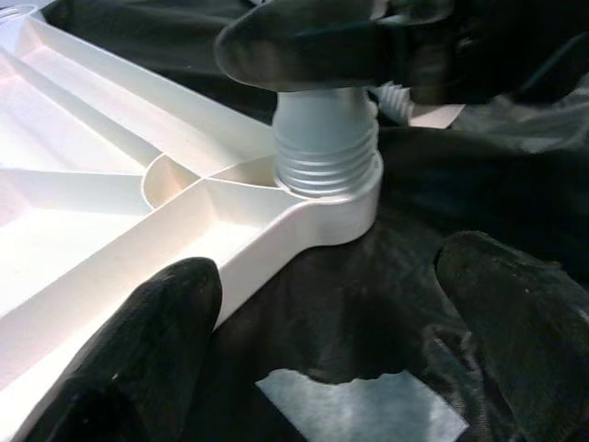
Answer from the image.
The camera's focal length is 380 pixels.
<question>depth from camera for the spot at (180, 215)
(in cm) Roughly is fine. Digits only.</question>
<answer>17</answer>
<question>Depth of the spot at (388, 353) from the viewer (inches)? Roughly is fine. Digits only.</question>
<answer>6</answer>
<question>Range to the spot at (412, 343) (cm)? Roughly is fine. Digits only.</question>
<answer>15</answer>
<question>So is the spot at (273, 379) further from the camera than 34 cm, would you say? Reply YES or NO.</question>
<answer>NO</answer>
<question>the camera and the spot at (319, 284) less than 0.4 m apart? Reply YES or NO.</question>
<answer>YES</answer>
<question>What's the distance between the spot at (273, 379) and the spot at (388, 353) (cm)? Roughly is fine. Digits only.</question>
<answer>5</answer>
